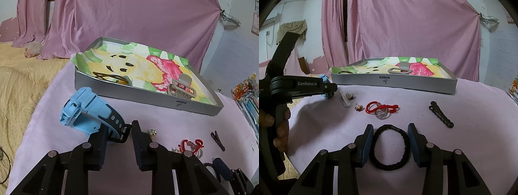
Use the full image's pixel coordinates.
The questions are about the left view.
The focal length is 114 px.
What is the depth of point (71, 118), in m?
0.10
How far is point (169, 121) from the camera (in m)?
0.18
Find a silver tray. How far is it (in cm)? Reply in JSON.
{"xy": [140, 99], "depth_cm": 18.2}
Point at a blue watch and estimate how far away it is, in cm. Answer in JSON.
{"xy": [88, 112], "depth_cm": 10.0}
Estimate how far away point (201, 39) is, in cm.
85.2
